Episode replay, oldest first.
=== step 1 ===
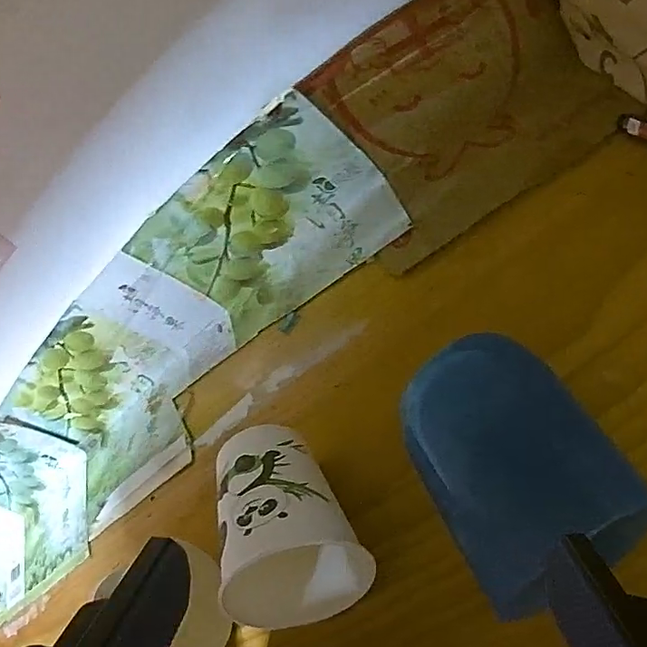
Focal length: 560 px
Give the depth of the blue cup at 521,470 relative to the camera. 18.0 cm
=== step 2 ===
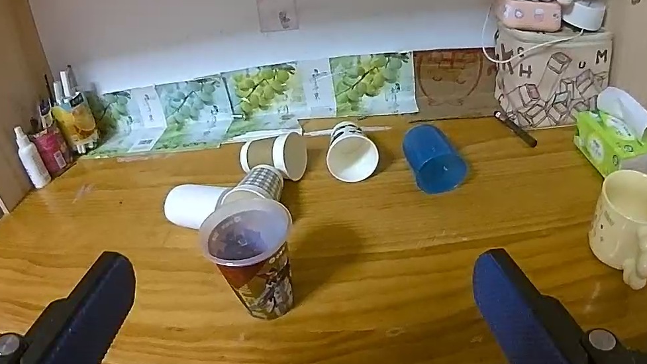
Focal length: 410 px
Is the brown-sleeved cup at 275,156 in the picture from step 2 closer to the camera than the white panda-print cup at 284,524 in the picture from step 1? no
